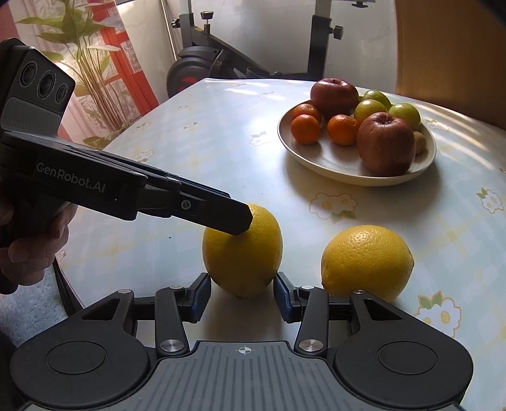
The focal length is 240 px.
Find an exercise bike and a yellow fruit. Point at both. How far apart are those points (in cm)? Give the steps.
Exercise bike: pixel (206, 56), depth ≈ 83.9 cm
Yellow fruit: pixel (243, 263), depth ≈ 12.4 cm
Difference in the image plane ≈ 75.4 cm
Depth difference = 83.9 - 12.4 = 71.5 cm
Total distance = √(difference in the image plane² + depth difference²) = √(75.4² + 71.5²) = 103.9 cm
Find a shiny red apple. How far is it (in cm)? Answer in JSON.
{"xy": [385, 139], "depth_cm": 17.7}
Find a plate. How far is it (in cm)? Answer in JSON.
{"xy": [340, 163], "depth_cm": 23.7}
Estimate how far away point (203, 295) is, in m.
0.114
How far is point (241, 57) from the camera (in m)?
0.792
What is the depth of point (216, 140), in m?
0.333
